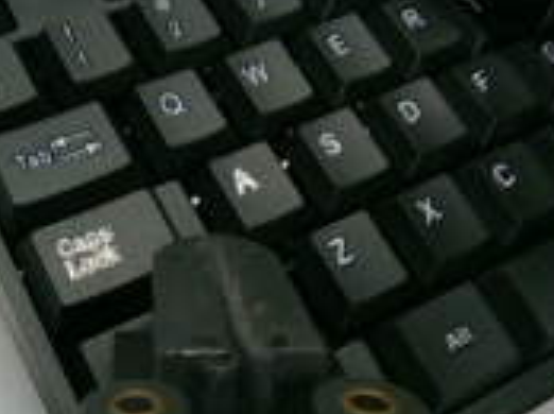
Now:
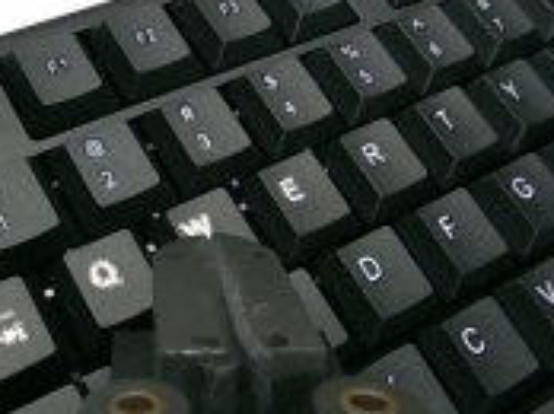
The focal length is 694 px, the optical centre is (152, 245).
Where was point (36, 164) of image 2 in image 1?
[112, 19]
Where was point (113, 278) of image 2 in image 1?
[180, 107]
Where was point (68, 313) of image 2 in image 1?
[140, 138]
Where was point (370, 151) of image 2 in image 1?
[411, 15]
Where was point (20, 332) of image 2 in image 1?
[100, 146]
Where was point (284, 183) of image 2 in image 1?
[333, 38]
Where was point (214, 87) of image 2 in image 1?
out of view
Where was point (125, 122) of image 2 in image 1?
out of view
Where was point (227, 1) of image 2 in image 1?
out of view
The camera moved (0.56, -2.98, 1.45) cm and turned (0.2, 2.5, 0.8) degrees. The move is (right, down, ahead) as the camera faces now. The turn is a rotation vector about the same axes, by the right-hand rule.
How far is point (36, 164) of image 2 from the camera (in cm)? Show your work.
In image 1: (112, 19)
Lens distortion: small
Corrected for the turn = (112, 19) rotated by (-0.2, -2.5, -0.8) degrees = (78, 22)
Disparity in y = 22 - 164 = -142 px
Pixels from centre = 22 - 245 = -223 px
Depth = (focal length * move down - pixels from centre * move ahead) / disparity = (694 * (-2.98) - (-223) * 1.45) / (-142) = (-2068.12 - (-323.35)) / (-142) = -1744.77 / (-142) = 12.3 cm
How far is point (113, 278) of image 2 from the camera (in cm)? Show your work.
In image 1: (180, 107)
Lens distortion: small
Corrected for the turn = (180, 107) rotated by (-0.2, -2.5, -0.8) degrees = (148, 109)
Disparity in y = 109 - 278 = -169 px
Pixels from centre = 109 - 245 = -136 px
Depth = (focal length * move down - pixels from centre * move ahead) / disparity = (694 * (-2.98) - (-136) * 1.45) / (-169) = (-2068.12 - (-197.2)) / (-169) = -1870.92 / (-169) = 11.1 cm
